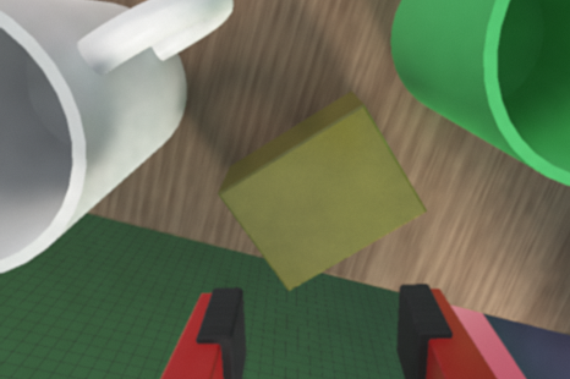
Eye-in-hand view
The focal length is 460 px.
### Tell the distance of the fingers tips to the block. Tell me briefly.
The gap from the gripper tips to the block is around 3.1 inches.

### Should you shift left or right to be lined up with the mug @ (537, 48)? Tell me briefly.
Relative to my fingers, the mug @ (537, 48) is on my right.

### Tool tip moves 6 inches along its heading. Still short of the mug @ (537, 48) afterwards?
Nope

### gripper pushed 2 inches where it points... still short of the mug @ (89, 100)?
Nope

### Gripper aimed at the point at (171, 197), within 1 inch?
Nope

